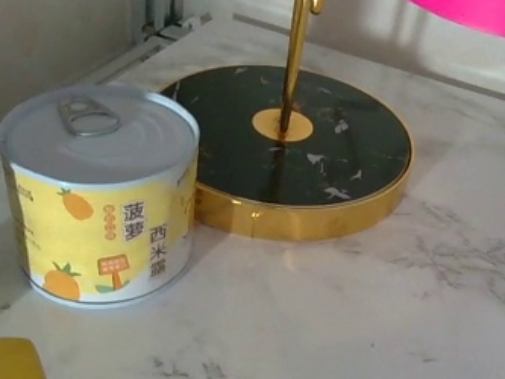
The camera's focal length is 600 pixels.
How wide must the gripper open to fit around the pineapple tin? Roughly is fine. around 7 cm
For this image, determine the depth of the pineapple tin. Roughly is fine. around 21 cm
